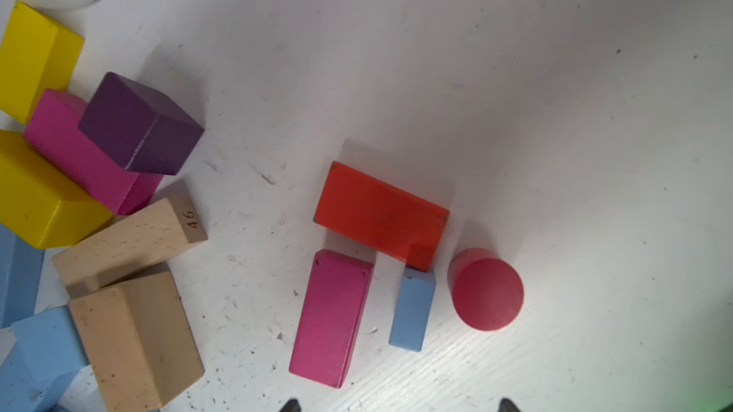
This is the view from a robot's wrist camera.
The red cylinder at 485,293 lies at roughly 12.8 cm from the camera.
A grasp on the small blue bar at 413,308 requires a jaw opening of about 1.4 cm.
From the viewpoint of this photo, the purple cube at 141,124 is 13.3 cm away.
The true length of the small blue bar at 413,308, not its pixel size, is 3.2 cm.
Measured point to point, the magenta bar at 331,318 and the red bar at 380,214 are 5.3 cm apart.
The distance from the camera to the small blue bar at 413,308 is 13.1 cm.
